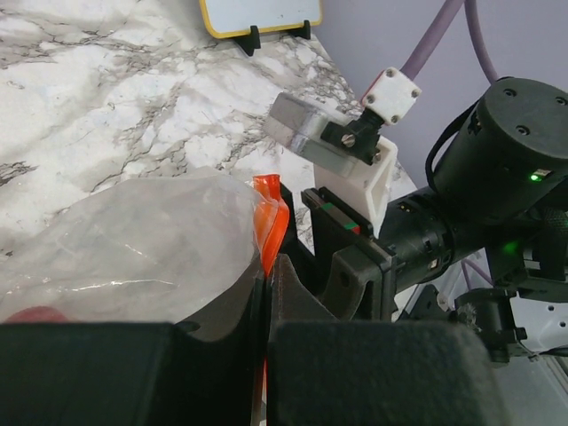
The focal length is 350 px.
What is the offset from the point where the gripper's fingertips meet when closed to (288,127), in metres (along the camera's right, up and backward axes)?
(0.008, 0.061, -0.013)

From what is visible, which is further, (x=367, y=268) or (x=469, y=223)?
(x=469, y=223)

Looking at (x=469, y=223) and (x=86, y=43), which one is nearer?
(x=469, y=223)

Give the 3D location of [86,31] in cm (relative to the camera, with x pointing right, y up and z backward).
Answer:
(-21.8, 20.2, -37.4)

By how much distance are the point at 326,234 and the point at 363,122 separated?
0.07 metres

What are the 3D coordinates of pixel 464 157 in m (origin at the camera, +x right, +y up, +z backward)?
(0.093, 0.032, -0.182)

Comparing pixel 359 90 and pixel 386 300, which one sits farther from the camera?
pixel 359 90

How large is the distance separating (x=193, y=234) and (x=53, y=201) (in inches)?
4.69

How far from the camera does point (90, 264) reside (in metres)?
0.29

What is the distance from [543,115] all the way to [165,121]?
351mm

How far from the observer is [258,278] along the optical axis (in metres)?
0.11

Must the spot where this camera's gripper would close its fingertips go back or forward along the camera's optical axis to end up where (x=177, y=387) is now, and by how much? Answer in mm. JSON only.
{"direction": "back", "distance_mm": 115}

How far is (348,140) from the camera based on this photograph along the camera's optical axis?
0.501ft

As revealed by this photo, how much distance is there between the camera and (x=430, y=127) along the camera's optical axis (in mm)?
648

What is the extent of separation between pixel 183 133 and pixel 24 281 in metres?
0.22

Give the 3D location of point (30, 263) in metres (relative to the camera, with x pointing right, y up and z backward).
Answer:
(-0.199, -0.035, -0.267)

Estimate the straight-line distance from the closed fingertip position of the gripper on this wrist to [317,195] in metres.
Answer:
0.08

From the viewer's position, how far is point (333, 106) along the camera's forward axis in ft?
2.02

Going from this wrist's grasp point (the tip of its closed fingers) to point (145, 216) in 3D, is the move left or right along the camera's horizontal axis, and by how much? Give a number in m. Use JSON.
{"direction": "left", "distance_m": 0.123}

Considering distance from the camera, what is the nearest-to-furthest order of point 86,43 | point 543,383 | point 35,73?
point 35,73 < point 86,43 < point 543,383

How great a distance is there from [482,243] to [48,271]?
32.4 cm

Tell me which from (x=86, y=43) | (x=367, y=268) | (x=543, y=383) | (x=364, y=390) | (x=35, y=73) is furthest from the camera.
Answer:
(x=543, y=383)

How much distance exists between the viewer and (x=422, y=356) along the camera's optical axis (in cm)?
3.1

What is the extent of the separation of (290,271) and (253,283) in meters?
0.02

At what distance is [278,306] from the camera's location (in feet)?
0.29

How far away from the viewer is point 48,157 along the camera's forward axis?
0.30 m

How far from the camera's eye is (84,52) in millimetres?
363
